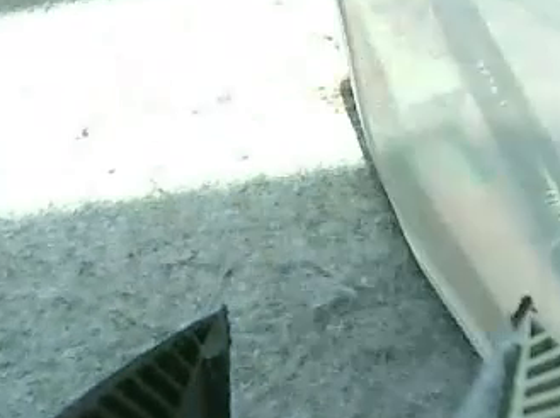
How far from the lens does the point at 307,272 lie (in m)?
0.256

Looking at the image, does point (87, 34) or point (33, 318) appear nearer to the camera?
point (33, 318)

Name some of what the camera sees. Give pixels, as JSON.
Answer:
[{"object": "pouch", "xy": [559, 70]}]

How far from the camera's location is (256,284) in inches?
9.98

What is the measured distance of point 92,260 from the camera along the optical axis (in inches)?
9.92

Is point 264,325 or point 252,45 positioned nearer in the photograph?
point 264,325

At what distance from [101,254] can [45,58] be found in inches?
2.99

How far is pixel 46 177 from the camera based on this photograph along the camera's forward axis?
0.260 metres

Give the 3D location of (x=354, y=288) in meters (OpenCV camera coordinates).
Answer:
(0.025, 0.026, 0.255)

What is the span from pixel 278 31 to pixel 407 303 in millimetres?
109

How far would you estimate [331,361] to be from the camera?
0.248 metres

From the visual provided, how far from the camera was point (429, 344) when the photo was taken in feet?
0.826

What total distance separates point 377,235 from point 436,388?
0.176ft

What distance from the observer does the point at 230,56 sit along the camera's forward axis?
27.8 cm

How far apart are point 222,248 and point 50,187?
2.46 inches

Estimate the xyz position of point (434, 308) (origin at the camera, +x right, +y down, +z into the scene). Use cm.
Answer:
(5.1, 3.3, 25.6)

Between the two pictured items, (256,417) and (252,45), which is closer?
(256,417)

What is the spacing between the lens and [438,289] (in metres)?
0.254
